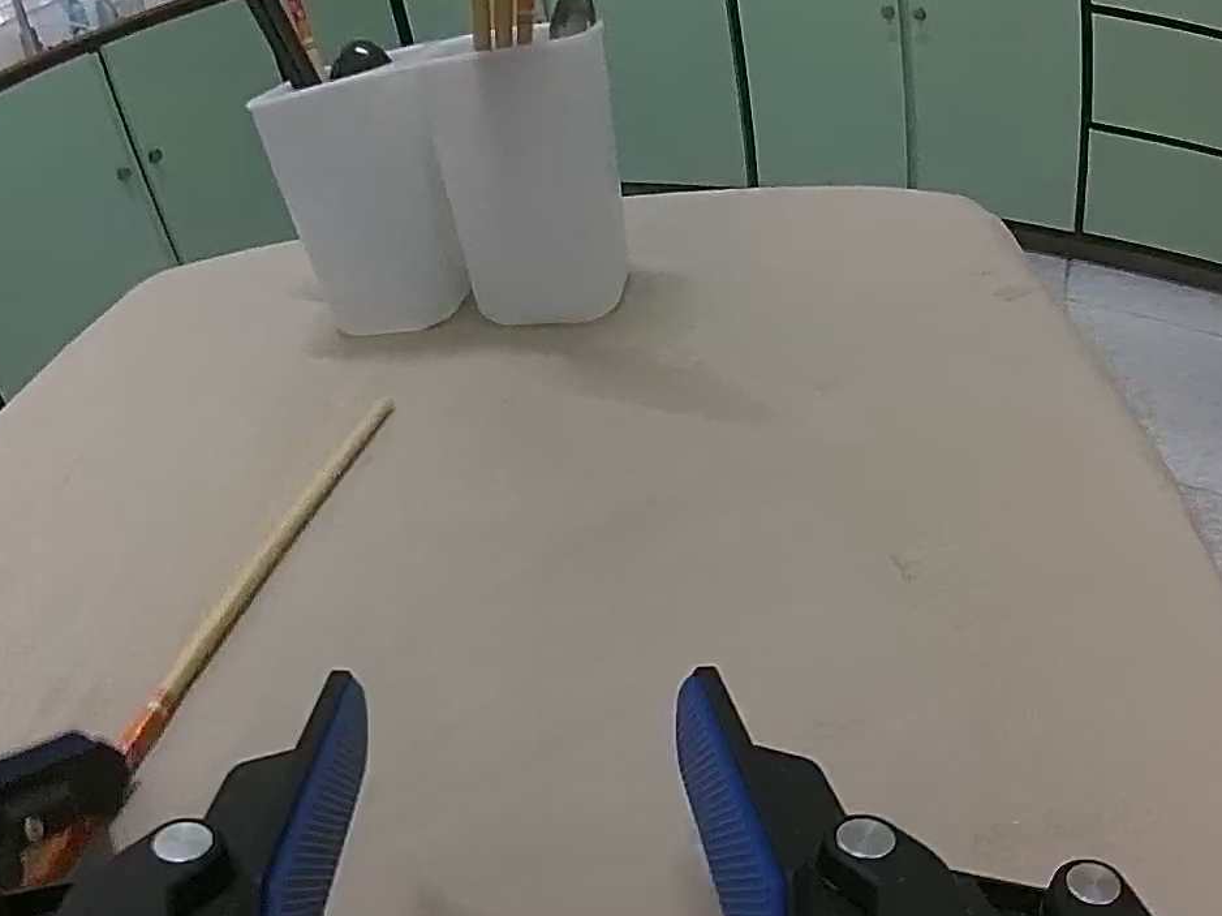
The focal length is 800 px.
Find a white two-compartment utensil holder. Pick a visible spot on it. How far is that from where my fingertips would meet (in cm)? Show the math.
Where the fingertips would meet: at (528, 702), depth: about 12.9 cm
White two-compartment utensil holder: at (524, 137), depth: about 27.8 cm
Forward = object depth - fingertip depth = 27.8 - 12.9 = 14.9 cm
Right of the fingertips: about 0.0 cm
Down from the fingertips: about -16.4 cm
Straight-line distance = sqrt(forward^2 + right^2 + down^2) = sqrt(14.9^2 + 0.0^2 + (-16.4)^2) = 22.2 cm
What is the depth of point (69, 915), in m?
0.067
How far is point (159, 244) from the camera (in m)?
1.480
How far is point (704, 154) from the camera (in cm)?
166.2
